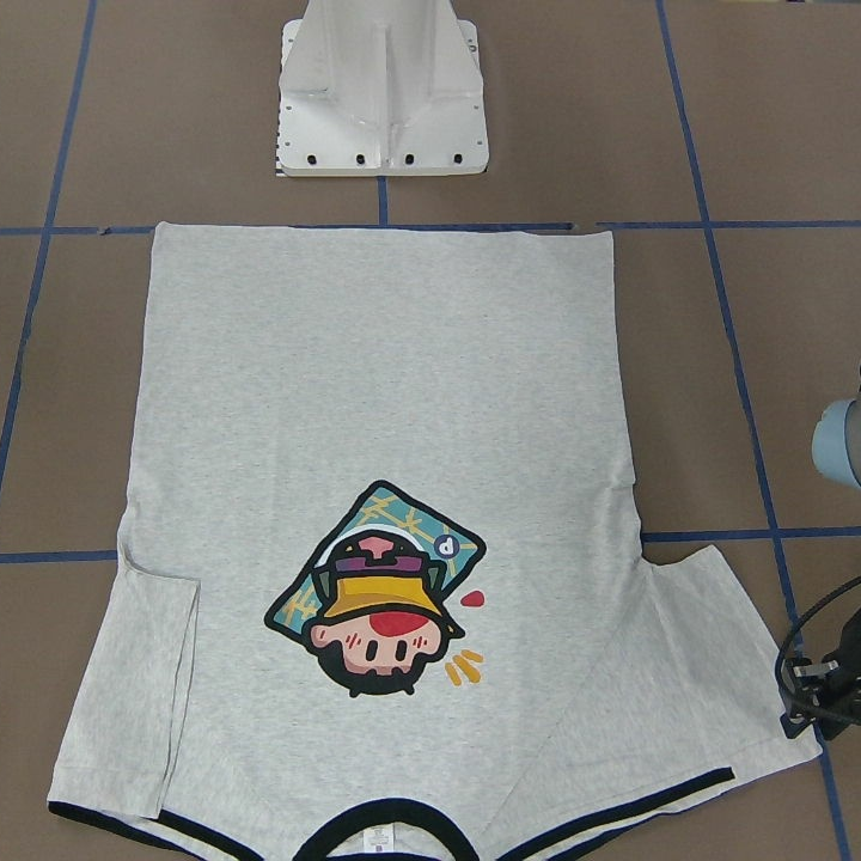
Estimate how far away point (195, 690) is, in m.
0.763
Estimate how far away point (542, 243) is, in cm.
99.9
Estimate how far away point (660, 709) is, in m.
0.779
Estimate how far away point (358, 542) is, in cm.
82.9
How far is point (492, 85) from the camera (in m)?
1.096
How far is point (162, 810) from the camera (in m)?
0.721
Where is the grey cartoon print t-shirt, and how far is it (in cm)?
(384, 584), 81.3 cm
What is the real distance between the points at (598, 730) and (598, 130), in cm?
74.7
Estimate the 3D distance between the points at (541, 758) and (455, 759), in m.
0.079
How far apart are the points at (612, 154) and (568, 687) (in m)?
0.672
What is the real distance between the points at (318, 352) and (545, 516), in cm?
31.0
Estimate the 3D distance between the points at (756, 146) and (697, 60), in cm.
16.4
